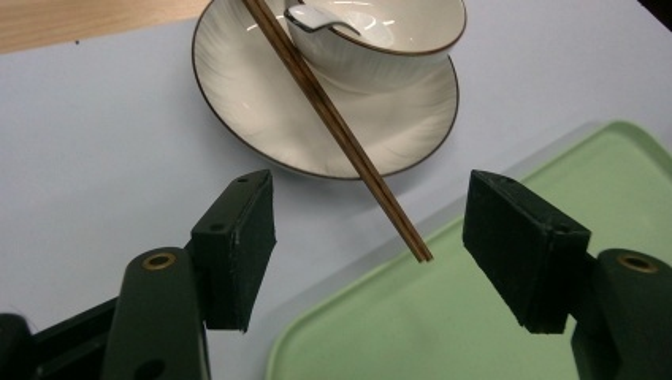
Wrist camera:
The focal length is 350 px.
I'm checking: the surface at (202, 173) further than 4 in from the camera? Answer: Yep.
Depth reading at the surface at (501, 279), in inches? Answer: Around 3.4 in.
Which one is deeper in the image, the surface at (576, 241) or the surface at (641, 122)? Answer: The surface at (641, 122).
